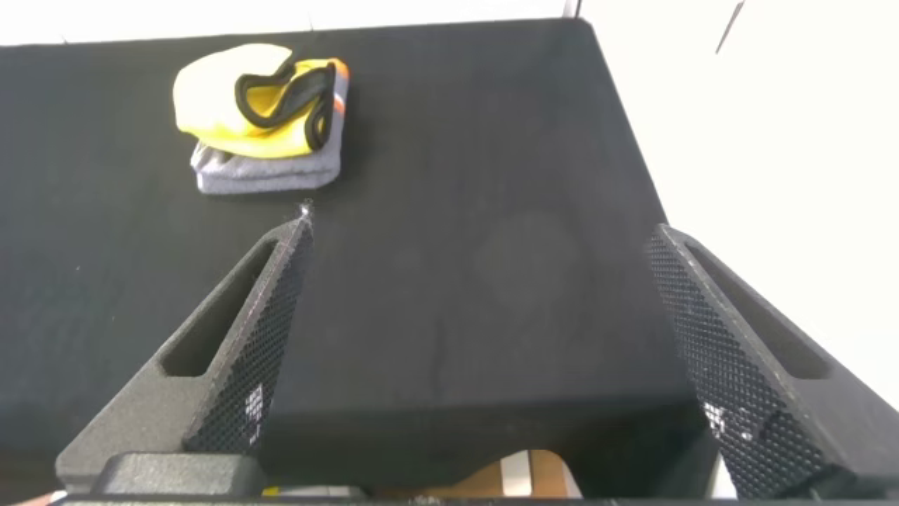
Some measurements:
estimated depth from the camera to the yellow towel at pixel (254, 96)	46.2 centimeters.
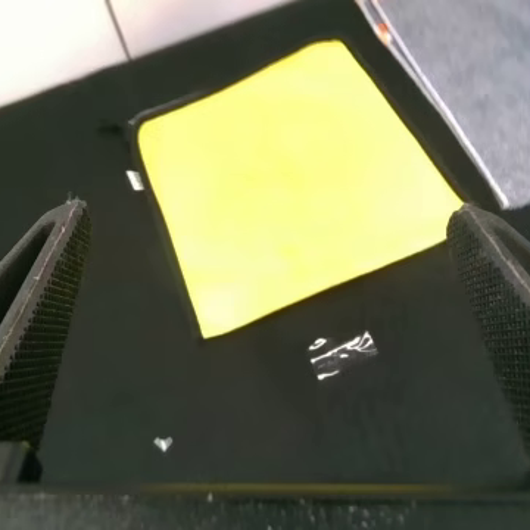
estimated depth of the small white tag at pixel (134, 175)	53.3 centimeters.
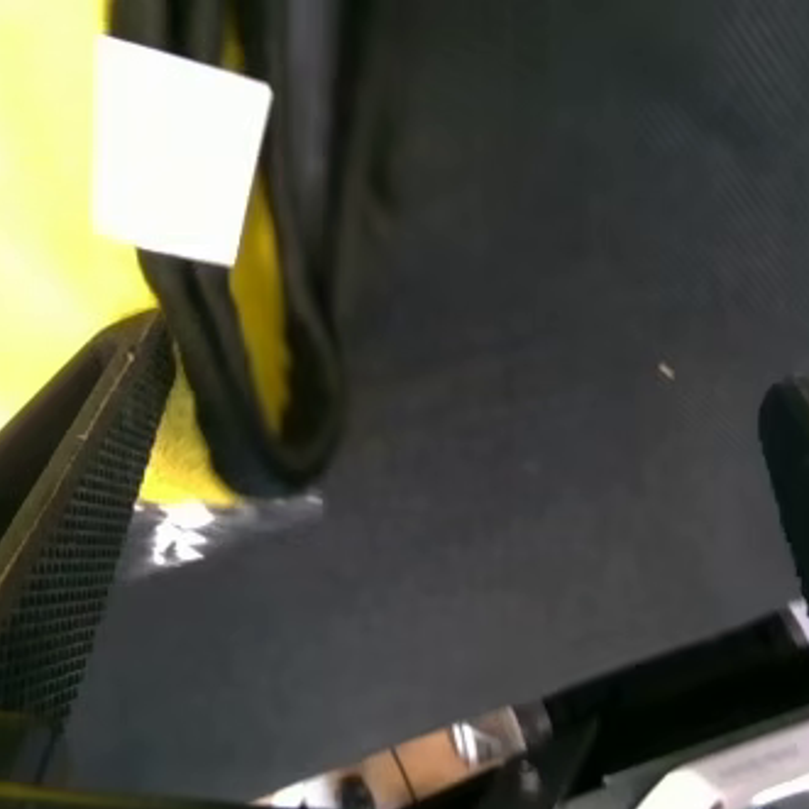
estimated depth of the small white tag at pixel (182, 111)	13.8 centimeters.
